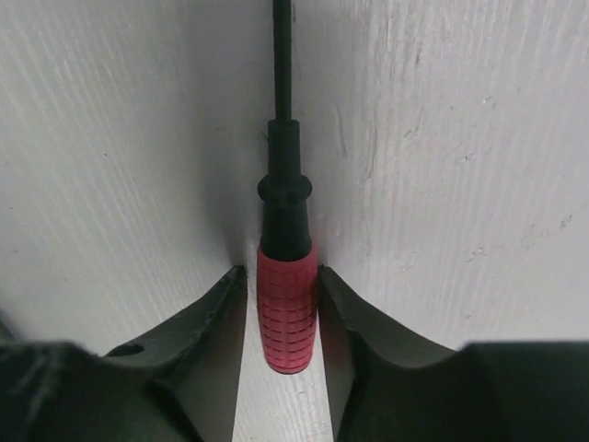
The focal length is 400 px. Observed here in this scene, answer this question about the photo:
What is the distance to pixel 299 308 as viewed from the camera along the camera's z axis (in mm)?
136

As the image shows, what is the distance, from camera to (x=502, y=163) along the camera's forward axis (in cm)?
12.6

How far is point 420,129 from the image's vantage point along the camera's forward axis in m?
0.119

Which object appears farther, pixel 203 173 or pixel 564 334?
pixel 564 334

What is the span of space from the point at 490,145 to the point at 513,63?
0.078 ft

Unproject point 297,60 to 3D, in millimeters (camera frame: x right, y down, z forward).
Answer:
(1, -43, 106)

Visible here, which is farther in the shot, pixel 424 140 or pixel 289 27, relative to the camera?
pixel 424 140

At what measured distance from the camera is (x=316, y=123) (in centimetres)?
11.7

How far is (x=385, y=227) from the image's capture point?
14.0cm

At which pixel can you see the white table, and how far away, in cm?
[502,138], 12.1 cm

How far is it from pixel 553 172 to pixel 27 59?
0.521 feet

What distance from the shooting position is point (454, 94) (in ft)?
0.370

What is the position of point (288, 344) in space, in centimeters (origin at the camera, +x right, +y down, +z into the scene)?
(-0.2, 4.5, 14.3)

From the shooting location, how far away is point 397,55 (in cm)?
10.6

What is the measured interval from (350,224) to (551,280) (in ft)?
0.285

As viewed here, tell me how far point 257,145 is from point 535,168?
8.8 cm

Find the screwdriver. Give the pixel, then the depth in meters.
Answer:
(287, 313), 0.136 meters

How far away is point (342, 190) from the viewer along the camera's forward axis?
0.130 m

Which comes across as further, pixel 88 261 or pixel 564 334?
pixel 564 334
